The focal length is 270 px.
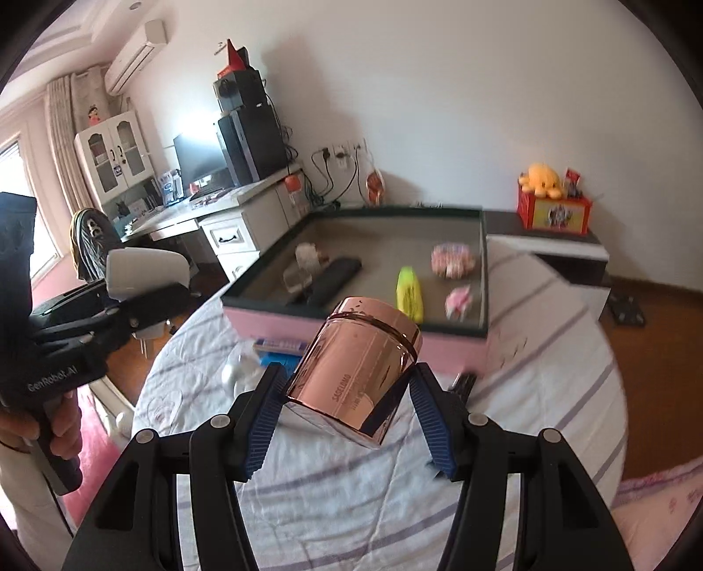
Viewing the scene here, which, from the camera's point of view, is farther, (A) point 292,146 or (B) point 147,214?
(B) point 147,214

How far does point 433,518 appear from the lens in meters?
0.13

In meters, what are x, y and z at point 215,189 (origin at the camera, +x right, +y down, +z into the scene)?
(-0.763, -0.646, 1.354)

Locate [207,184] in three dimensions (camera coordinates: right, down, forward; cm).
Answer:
(-95.0, -79.8, 155.8)

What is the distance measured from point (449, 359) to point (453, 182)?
47.66 inches

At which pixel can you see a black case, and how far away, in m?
[333,276], 0.350 m

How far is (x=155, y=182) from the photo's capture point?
5.820 ft

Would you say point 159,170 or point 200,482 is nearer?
point 200,482

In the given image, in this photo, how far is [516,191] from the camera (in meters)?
1.04

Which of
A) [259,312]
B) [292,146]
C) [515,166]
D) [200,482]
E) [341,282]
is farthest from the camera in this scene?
[292,146]

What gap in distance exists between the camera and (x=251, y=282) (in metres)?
0.34

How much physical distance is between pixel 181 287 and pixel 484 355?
214mm

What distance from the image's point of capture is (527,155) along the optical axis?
35.56 inches

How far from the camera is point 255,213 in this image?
42.32 inches

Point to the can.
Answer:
(356, 364)

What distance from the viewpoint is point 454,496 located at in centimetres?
13.7

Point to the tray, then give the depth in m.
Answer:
(381, 245), 0.409 m

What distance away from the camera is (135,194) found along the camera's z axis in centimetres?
170.5

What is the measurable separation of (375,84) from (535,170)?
0.80 metres

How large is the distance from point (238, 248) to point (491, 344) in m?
1.15
